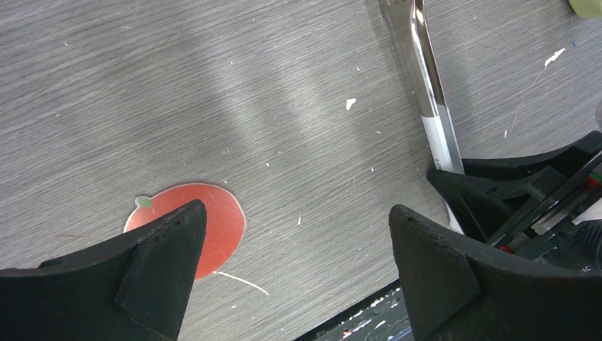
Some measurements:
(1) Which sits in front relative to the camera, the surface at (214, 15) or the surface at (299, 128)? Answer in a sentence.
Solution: Comparing how far the surface at (214, 15) and the surface at (299, 128) are from the camera, the nearer is the surface at (214, 15).
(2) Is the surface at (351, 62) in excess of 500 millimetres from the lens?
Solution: nope
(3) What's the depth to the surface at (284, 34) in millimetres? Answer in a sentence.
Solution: The surface at (284, 34) has a depth from the camera of 218 millimetres.
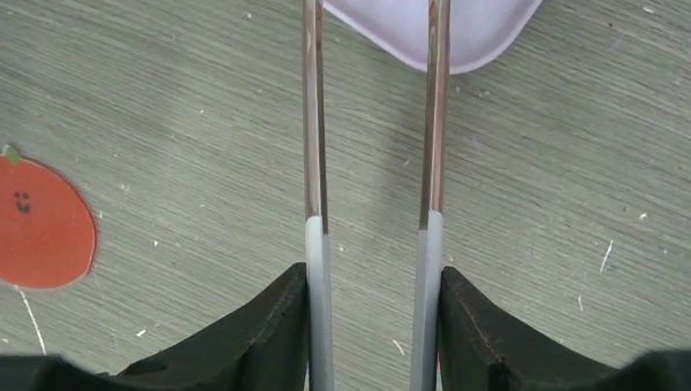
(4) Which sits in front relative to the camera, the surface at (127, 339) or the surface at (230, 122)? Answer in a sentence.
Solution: Comparing how far the surface at (127, 339) and the surface at (230, 122) are from the camera, the nearer is the surface at (230, 122).
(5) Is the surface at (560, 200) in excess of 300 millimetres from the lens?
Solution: nope
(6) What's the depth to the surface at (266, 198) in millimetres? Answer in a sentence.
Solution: The surface at (266, 198) has a depth from the camera of 261 millimetres.
